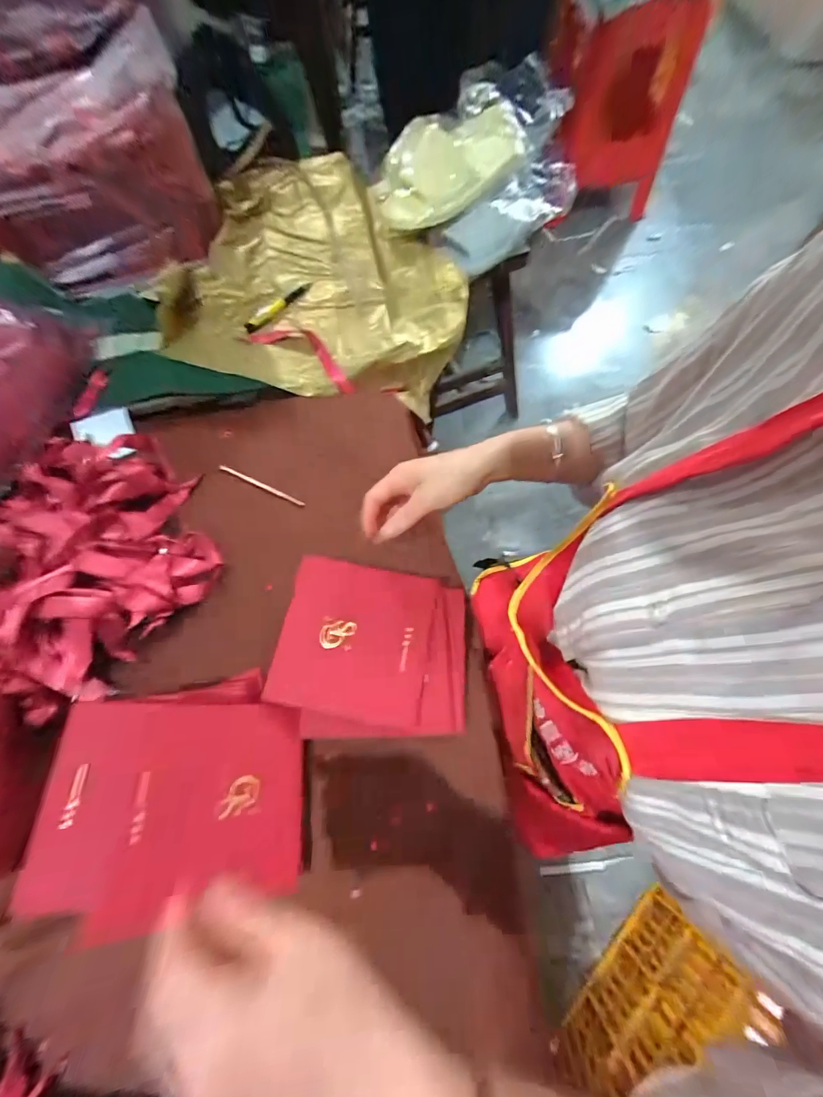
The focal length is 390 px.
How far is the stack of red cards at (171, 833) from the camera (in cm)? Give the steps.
Opposite edges: (23, 858), (301, 858)
True size ≈ 22.2 cm
Size in the image = 301 - 23 = 278 px
Depth = focal length * true size / size in the image = 390 * 22.2 / 278 = 31.1 cm
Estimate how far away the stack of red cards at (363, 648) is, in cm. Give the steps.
Opposite edges: (264, 684), (465, 683)
True size ≈ 19.7 cm
Size in the image = sqrt((465 - 264)^2 + (684 - 683)^2) = 201 px
Depth = focal length * true size / size in the image = 390 * 19.7 / 201 = 38.2 cm
